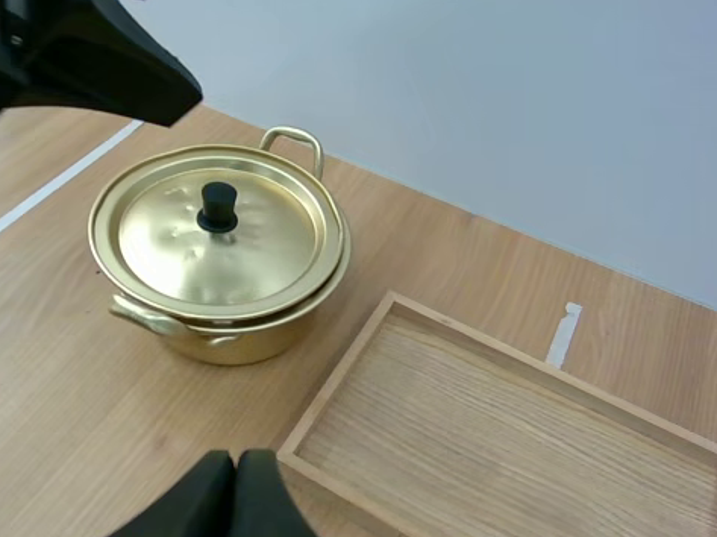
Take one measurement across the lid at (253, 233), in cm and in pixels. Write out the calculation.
Actual size: about 16.8 cm
Endpoints: (90, 233), (343, 233)
Size in the image = 343 - 90 = 253 px
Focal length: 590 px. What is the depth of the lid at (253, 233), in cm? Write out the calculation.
Distance = focal length * actual size / size in the image = 590 * 16.8 / 253 = 39.2 cm
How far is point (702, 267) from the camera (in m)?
0.456
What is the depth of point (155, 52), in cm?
19.5
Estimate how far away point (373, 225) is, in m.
0.515
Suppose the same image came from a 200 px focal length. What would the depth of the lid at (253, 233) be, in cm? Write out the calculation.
Distance = focal length * actual size / size in the image = 200 * 16.8 / 253 = 13.3 cm
